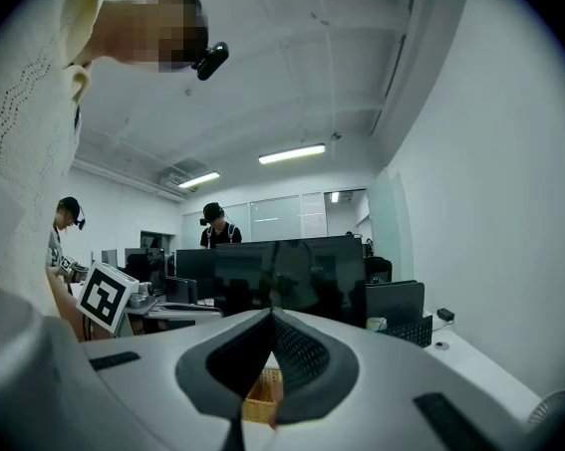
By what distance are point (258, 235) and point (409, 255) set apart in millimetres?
2740

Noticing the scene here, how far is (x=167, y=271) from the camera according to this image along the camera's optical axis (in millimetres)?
1886

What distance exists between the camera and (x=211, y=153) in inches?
126.80

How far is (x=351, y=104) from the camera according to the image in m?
2.10

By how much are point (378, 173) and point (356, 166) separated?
19.00 inches

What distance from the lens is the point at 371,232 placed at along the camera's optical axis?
2.81 meters

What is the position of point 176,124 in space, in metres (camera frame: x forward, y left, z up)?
(2.180, 1.961, 1.944)

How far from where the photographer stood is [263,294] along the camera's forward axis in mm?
538

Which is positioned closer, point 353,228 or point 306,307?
point 306,307

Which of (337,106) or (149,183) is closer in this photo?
(337,106)

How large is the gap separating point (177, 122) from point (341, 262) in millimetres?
3397

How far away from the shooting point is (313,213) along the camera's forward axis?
3036 mm

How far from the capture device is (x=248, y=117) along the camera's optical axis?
2.48 metres

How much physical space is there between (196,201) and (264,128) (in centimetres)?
264.9

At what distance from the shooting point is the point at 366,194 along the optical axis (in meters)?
2.84

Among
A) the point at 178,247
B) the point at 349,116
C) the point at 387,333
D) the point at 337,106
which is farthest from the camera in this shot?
the point at 178,247

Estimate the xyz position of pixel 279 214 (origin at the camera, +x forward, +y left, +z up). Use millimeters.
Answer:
(3196, 63, 235)

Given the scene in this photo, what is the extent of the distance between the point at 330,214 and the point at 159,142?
13.042 feet

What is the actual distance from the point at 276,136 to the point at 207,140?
144.6cm

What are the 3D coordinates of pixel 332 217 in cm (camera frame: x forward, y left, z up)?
(305.9, -103.6, 17.0)

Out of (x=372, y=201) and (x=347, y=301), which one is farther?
(x=372, y=201)

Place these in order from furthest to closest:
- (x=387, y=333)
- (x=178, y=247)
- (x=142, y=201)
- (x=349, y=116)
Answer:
(x=178, y=247) → (x=142, y=201) → (x=349, y=116) → (x=387, y=333)

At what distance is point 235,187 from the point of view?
3562 mm
